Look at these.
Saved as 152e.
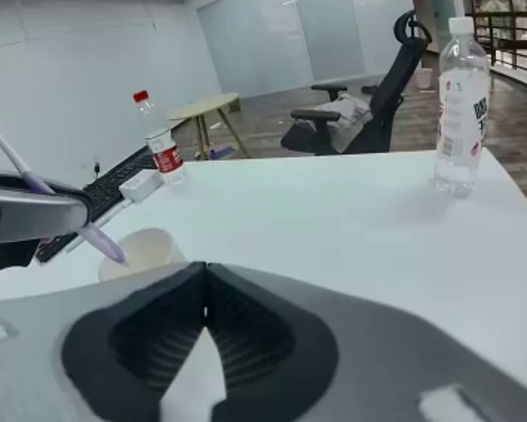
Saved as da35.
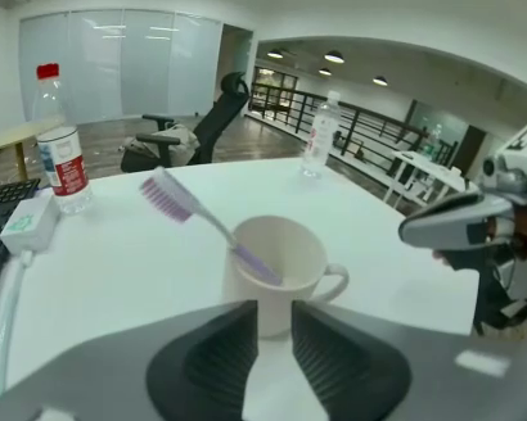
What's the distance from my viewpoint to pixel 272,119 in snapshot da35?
4.75 m
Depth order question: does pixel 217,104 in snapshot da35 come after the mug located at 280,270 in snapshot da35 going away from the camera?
yes
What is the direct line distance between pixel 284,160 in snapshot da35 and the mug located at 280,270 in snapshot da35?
0.43 m
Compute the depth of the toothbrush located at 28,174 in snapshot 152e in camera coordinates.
0.11 m
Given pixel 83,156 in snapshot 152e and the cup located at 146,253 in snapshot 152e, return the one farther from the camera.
pixel 83,156 in snapshot 152e
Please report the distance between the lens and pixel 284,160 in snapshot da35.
0.56 m
